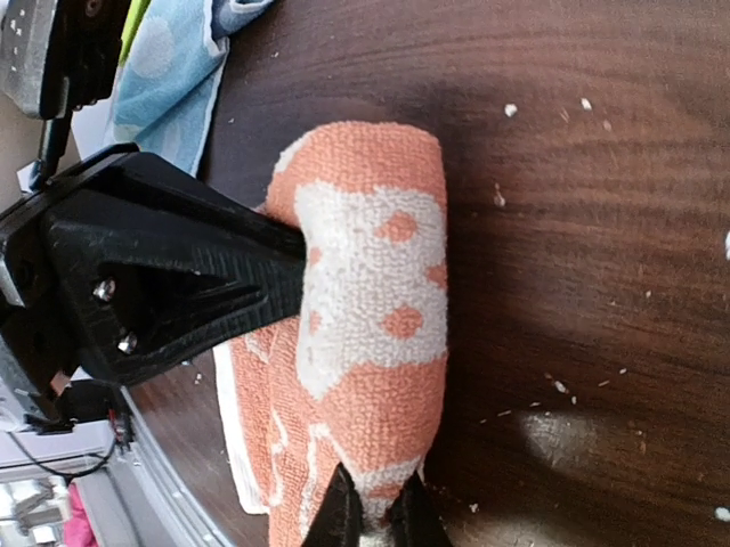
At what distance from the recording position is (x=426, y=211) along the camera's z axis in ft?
0.268

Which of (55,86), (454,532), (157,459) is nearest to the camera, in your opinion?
(55,86)

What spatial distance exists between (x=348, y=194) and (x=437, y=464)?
0.293ft

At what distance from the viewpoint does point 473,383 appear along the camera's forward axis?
0.106m

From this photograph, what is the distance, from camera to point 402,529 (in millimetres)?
64

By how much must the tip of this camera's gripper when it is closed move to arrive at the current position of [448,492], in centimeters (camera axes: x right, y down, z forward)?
(2.4, 1.8, 1.8)

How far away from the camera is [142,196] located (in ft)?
0.359

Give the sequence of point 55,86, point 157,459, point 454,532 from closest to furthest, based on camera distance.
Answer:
1. point 55,86
2. point 454,532
3. point 157,459

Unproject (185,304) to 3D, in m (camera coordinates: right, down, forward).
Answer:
(-0.061, 0.011, 0.118)

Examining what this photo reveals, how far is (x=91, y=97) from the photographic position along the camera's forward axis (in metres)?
0.086

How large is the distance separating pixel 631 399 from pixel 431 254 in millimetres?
61

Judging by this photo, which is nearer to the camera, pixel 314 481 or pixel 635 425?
pixel 635 425

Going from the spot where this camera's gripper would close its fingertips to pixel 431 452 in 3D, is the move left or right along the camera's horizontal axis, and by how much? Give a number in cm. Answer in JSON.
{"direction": "right", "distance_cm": 1.8}

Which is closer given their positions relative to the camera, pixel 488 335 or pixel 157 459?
pixel 488 335

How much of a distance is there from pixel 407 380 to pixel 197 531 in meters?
0.331

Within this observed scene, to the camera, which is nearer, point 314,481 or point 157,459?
point 314,481

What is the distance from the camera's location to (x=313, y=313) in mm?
81

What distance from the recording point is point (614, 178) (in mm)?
79

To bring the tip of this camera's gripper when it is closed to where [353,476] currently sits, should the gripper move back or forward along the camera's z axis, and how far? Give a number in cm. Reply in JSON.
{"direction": "back", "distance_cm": 1.9}

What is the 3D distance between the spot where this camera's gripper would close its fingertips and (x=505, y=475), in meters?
0.038

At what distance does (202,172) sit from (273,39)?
95 millimetres

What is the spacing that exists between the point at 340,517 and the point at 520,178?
0.091 metres

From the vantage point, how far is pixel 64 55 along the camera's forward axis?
6.8cm

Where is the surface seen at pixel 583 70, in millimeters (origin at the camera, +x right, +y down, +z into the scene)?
(55, -52, 81)

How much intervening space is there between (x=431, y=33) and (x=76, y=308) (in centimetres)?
14.1

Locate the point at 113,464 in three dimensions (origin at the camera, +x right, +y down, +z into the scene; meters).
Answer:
(-0.475, 0.357, 0.542)

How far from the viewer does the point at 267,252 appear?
0.104 metres
